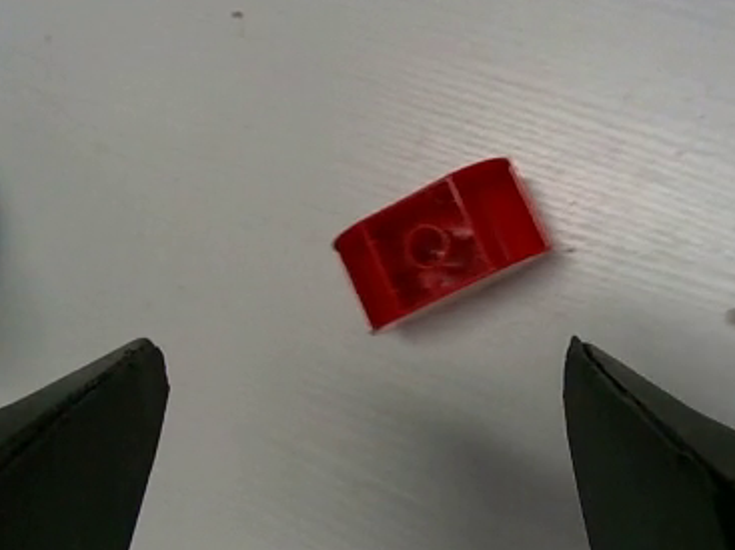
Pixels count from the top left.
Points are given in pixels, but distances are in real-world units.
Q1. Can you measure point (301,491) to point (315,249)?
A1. My estimate is 8.8 centimetres.

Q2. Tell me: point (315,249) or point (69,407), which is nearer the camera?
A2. Closer: point (69,407)

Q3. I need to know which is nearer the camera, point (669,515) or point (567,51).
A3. Point (669,515) is closer.

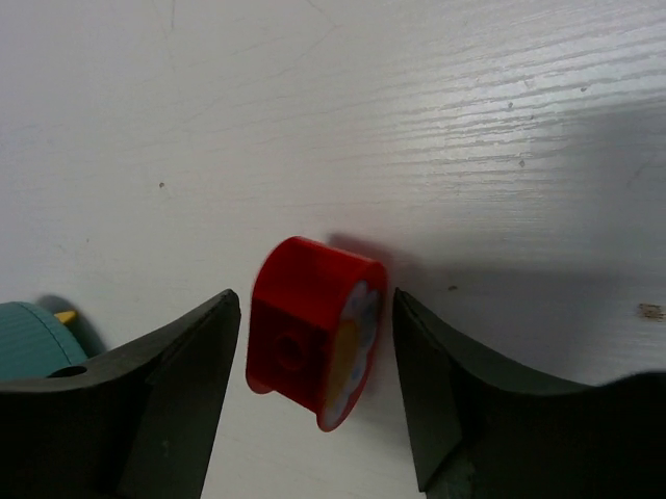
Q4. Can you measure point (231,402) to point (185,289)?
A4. My estimate is 6.6 centimetres.

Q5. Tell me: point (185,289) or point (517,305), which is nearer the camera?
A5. Closer: point (517,305)

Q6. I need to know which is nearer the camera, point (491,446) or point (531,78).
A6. Point (491,446) is closer.

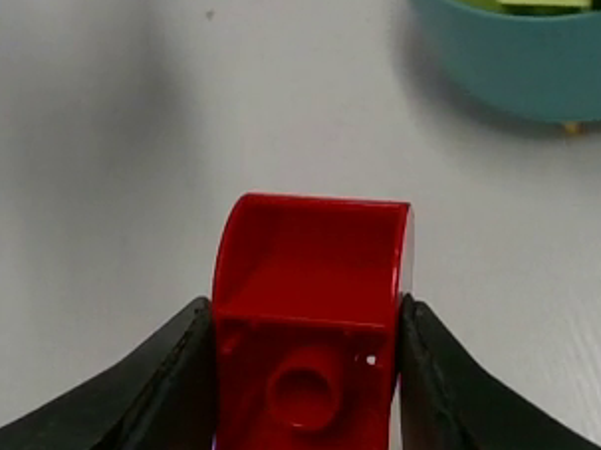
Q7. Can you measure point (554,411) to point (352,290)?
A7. My estimate is 20.7 centimetres.

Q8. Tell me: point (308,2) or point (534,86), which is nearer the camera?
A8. Closer: point (534,86)

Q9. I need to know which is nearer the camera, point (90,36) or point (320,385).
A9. Point (320,385) is closer.

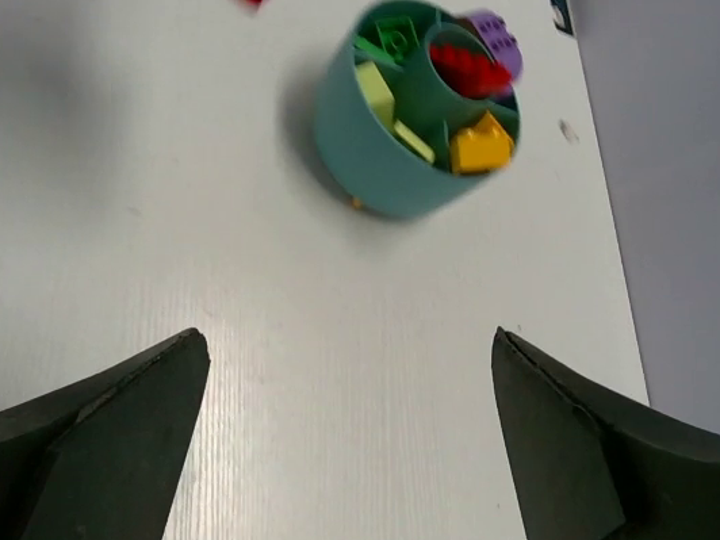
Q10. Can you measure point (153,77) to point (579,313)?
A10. My estimate is 42.9 centimetres.

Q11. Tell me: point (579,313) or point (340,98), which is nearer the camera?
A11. Closer: point (340,98)

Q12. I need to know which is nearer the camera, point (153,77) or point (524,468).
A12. Point (524,468) is closer.

